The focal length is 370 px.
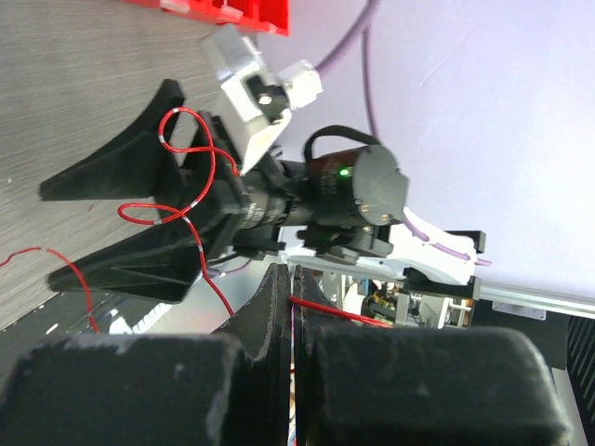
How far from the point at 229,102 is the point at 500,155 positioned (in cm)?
64.4

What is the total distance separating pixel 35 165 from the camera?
1.149 feet

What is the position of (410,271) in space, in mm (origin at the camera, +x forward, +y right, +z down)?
(510, 157, 66)

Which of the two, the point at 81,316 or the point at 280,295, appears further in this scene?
the point at 81,316

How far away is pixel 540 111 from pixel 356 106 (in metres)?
0.326

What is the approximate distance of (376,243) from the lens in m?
0.354

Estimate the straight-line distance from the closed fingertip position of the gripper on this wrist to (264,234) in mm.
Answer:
378

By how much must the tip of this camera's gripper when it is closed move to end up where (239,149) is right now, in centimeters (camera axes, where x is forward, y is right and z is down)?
(7.1, -3.2, -6.4)

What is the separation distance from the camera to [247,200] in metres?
0.212

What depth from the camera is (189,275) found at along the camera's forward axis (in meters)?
0.237

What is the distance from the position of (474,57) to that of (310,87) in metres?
0.562

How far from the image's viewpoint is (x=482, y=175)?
71.2 cm

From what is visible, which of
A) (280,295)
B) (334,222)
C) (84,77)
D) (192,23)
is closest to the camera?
(280,295)

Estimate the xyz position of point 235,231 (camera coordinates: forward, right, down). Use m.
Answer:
(0.216, -0.037, 0.004)

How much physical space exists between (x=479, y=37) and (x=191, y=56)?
0.474 meters

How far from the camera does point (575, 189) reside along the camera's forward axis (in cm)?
66.2

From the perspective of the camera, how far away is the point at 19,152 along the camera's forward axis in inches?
13.19

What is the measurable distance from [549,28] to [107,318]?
30.51 inches

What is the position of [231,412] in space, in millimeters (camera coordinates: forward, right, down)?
(34, -6, 17)

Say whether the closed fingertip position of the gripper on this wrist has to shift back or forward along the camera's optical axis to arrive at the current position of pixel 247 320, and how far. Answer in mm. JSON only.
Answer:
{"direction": "back", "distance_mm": 64}

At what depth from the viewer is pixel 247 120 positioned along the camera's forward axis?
0.199m

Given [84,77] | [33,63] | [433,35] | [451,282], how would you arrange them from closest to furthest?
[33,63] → [84,77] → [451,282] → [433,35]

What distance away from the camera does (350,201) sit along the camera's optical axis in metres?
0.242

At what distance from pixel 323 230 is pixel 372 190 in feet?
0.311

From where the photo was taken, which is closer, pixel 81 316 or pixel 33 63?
pixel 33 63

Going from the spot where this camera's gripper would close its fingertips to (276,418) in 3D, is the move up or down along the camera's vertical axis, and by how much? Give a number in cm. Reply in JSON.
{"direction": "down", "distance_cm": 1.7}

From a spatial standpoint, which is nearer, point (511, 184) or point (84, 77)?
point (84, 77)
